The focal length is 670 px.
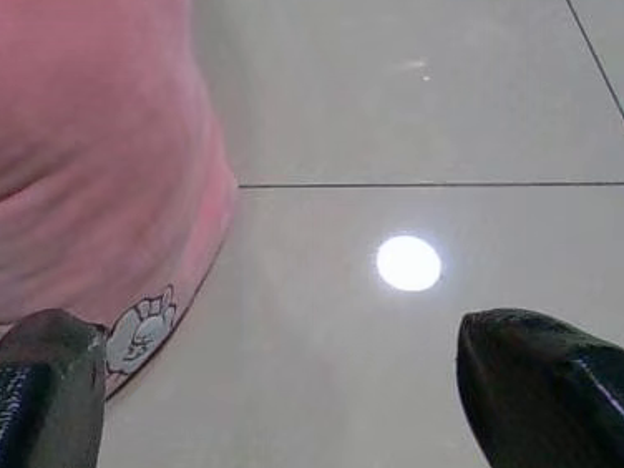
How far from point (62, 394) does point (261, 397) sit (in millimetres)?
445

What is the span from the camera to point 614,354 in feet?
0.245

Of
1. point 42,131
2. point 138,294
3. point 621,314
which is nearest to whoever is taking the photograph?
point 42,131

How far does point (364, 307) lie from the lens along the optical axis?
1.827ft

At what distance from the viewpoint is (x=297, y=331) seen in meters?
0.536

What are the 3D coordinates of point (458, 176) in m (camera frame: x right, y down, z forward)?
(0.132, -0.051, 0.641)

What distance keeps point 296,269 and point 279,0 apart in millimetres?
315

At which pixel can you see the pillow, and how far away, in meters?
[20,110], 0.293 meters

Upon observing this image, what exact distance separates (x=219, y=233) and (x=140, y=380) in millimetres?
135

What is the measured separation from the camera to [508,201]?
24.94 inches

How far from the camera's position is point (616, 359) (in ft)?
0.242

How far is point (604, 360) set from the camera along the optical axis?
7.4 cm

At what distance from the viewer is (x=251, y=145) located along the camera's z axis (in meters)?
0.618

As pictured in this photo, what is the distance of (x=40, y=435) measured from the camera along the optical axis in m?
0.063

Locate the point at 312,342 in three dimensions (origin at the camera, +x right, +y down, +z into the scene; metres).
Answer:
(0.000, 0.087, 0.533)

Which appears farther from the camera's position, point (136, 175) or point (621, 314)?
point (621, 314)

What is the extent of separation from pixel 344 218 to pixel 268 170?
0.265 ft

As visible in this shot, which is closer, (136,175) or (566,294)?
(136,175)
